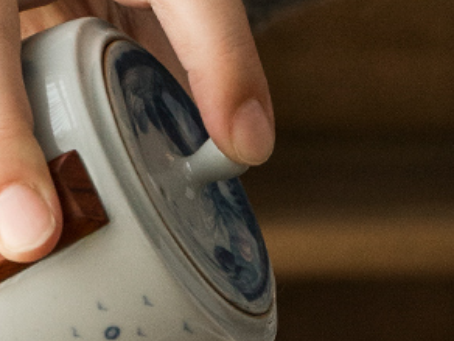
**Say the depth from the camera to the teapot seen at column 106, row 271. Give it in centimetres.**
approximately 47.4 cm

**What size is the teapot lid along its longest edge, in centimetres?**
approximately 6.3 cm

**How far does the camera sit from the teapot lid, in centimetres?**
approximately 49.7 cm

